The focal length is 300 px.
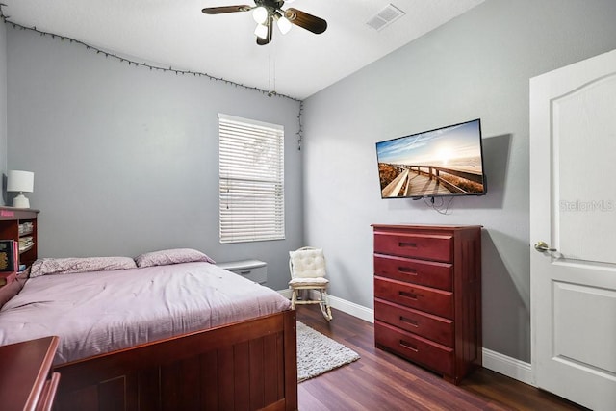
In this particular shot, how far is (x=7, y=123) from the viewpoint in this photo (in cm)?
261

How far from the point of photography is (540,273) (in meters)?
2.00

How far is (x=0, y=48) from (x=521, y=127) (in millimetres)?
4182

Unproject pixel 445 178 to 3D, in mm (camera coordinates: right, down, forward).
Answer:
(1142, -224, 2467)

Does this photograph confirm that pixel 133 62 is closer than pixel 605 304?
No

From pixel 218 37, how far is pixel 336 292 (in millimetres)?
3146

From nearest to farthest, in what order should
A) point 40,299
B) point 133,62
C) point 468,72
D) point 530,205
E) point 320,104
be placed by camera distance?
1. point 40,299
2. point 530,205
3. point 468,72
4. point 133,62
5. point 320,104

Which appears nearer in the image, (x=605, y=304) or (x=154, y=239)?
(x=605, y=304)

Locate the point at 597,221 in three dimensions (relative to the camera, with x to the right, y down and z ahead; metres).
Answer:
(1.73, 0.10, 1.77)

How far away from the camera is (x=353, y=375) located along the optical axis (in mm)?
2252

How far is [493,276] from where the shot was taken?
2332 millimetres

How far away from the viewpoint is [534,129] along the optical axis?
2027 mm

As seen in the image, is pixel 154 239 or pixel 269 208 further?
pixel 269 208

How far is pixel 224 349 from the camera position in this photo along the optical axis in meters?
1.60

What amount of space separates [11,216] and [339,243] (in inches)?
120

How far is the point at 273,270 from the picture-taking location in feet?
13.6

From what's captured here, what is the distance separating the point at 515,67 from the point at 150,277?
323cm

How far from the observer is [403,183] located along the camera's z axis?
279 cm

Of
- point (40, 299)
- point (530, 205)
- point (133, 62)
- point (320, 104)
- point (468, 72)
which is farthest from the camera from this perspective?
point (320, 104)

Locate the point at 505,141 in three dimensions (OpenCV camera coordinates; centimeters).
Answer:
(151, -49, 227)

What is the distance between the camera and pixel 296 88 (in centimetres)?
402

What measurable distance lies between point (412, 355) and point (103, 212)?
3.21m

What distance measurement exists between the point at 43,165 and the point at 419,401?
3690 mm
